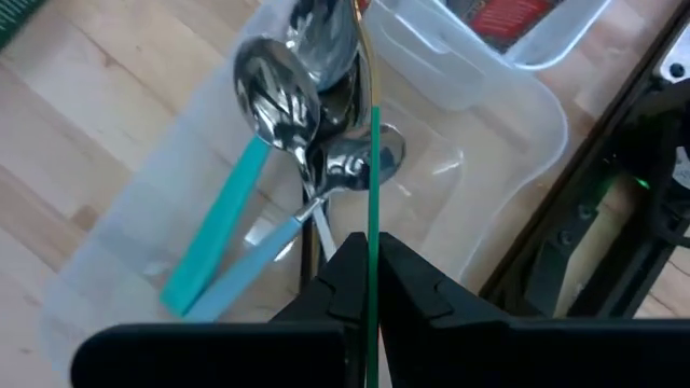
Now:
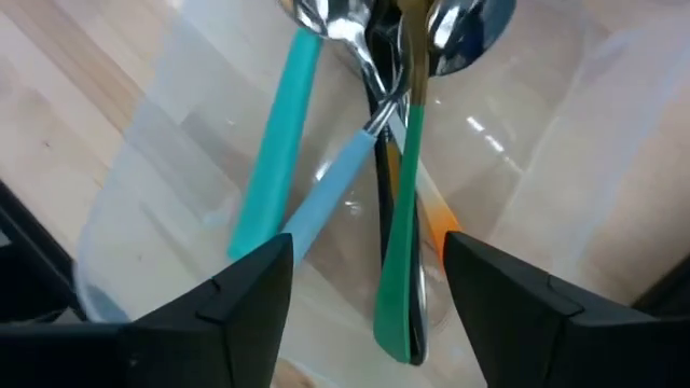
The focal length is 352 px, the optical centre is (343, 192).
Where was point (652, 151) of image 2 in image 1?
[451, 212]
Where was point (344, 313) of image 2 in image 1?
hidden
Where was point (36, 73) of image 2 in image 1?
out of view
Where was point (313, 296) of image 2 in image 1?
hidden
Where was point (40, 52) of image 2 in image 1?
out of view
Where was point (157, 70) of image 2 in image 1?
[53, 174]
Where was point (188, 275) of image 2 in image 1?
hidden
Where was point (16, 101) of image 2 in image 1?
out of view
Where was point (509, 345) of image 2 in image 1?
on the gripper
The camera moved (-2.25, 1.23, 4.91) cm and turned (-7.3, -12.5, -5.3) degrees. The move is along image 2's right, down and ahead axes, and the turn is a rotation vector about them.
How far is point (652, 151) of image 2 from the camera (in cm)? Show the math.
Match in image 1: (451, 212)
Lens distortion: small
Corrected for the turn = (451, 212) rotated by (7.3, 12.5, 5.3) degrees = (542, 181)
Parallax in x = 542 - 652 = -110 px
Pixels from centre = 542 - 343 = 199 px
Depth = (focal length * move right - pixels from centre * move ahead) / parallax = (352 * (-2.25) - 199 * 4.91) / (-110) = (-792 - 977.09) / (-110) = -1769.09 / (-110) = 16.1 cm
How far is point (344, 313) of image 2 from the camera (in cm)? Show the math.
Match in image 1: hidden, so can't triangulate
Estimated depth ≈ 17.4 cm
